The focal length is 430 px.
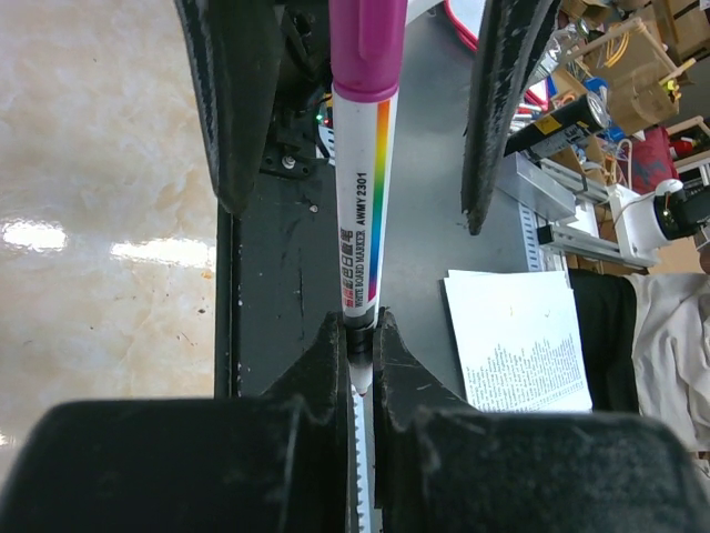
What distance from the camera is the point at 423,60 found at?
0.64m

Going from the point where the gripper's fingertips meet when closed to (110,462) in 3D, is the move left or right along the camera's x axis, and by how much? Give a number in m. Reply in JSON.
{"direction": "left", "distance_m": 0.019}

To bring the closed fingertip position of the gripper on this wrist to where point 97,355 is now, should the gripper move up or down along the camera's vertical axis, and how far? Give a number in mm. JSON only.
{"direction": "down", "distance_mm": 44}

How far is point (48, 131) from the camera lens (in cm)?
31.8

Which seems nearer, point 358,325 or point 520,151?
point 358,325

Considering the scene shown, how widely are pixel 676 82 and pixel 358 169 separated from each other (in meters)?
3.35

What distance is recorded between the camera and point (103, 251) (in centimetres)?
32.2

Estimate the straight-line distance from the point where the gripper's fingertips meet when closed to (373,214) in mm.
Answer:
62

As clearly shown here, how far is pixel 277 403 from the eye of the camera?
37mm

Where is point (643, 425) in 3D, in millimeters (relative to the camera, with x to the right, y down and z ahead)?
(22, 12, 33)

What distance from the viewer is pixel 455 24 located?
69.6cm

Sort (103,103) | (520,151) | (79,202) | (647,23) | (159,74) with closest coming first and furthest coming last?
(79,202), (103,103), (159,74), (520,151), (647,23)

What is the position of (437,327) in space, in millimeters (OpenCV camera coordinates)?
(92, 72, 521)

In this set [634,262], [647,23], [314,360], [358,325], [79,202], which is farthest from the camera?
[647,23]

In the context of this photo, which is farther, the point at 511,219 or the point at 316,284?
the point at 511,219

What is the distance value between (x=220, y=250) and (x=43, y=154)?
144mm

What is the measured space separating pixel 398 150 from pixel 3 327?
43.6cm

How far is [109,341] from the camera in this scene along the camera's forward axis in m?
0.31

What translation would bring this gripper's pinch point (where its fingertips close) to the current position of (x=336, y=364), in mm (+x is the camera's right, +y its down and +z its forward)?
(-6, 3, -52)

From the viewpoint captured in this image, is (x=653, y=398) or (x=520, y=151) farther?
(x=653, y=398)

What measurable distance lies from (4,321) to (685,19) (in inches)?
177.80

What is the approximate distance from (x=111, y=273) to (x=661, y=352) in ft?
3.40

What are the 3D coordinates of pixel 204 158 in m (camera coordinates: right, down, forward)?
(-0.141, -0.099, 0.391)

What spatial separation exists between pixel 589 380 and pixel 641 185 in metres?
2.83

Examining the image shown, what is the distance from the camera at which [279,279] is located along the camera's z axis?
0.41 metres

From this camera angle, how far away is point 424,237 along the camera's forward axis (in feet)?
1.79

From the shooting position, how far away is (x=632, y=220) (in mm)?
859
